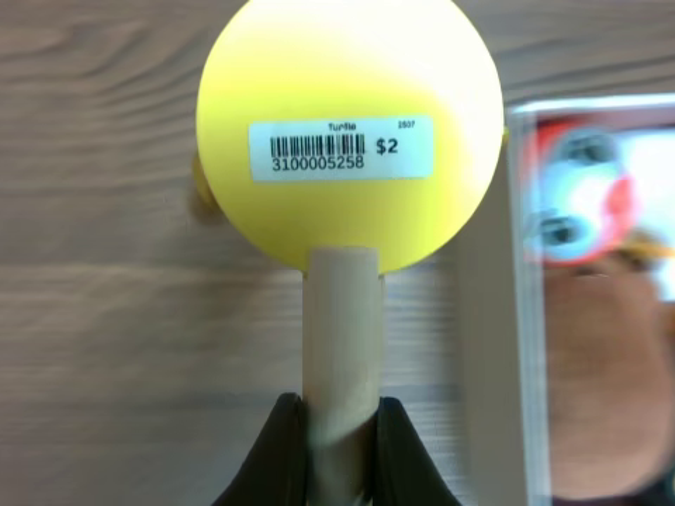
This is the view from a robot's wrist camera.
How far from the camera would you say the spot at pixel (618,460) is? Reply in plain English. Estimated at 17.9 cm.
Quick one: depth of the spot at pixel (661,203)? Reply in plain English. About 20.1 cm.
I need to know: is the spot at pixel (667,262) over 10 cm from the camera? yes
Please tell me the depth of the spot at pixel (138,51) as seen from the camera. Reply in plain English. Maybe 23.6 cm.
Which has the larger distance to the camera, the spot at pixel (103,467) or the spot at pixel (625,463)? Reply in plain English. The spot at pixel (103,467), it's more distant.
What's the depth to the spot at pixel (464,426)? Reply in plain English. 25.4 cm from the camera.
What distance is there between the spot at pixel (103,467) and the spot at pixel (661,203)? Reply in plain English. About 30.7 cm apart.
